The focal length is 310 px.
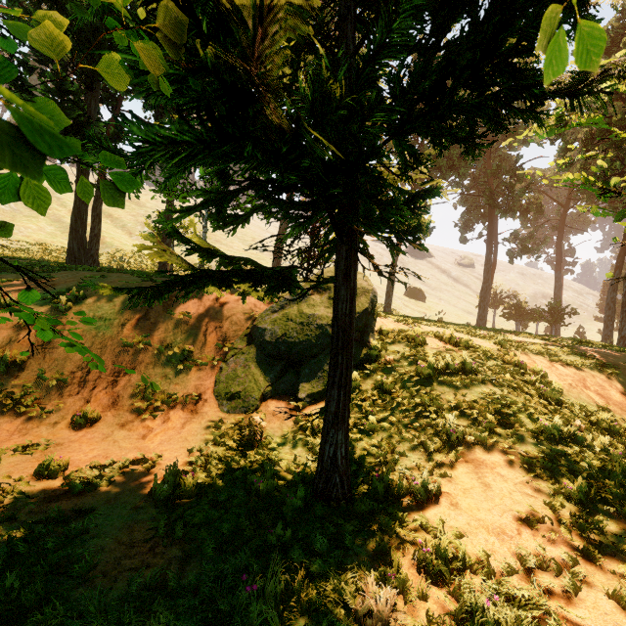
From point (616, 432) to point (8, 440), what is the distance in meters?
14.7

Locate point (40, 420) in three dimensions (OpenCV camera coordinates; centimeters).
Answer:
(-642, 252, 738)

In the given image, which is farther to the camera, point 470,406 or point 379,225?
point 470,406

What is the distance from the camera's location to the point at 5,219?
33.2 m

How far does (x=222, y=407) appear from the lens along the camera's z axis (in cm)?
856

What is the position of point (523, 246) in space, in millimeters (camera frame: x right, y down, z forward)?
(22834, -7152, 33906)

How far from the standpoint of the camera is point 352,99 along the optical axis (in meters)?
2.88

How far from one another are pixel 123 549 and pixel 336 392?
3523mm

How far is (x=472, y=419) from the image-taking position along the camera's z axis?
7.37 meters

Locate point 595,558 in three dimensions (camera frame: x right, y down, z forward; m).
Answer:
(3.73, 3.24, 4.13)

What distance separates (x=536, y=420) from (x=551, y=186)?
158ft

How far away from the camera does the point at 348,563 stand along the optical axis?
400 cm

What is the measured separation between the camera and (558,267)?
38.2 meters

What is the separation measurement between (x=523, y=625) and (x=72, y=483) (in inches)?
249

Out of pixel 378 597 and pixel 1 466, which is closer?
pixel 378 597

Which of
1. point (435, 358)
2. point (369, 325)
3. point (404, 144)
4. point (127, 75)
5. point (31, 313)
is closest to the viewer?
point (127, 75)

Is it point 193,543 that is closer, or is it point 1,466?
point 193,543

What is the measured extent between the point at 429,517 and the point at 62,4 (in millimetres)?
28617

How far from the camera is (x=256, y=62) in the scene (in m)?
1.42

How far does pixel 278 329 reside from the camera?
32.7 feet

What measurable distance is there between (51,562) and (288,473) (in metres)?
3.68

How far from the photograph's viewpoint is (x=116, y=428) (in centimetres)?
761

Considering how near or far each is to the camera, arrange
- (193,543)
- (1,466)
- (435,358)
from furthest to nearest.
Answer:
(435,358) > (1,466) > (193,543)
